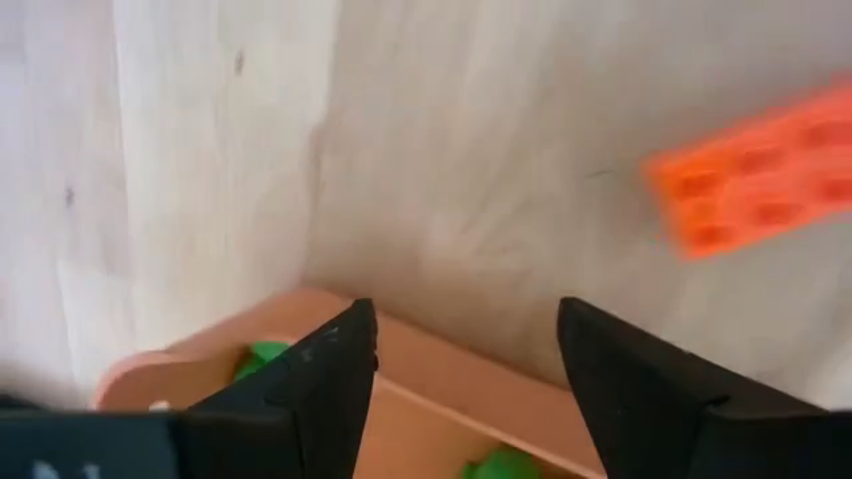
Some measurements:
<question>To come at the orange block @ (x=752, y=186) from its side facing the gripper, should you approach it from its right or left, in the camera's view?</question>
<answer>Left</answer>
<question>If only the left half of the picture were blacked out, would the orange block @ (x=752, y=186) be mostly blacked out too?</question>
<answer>No</answer>
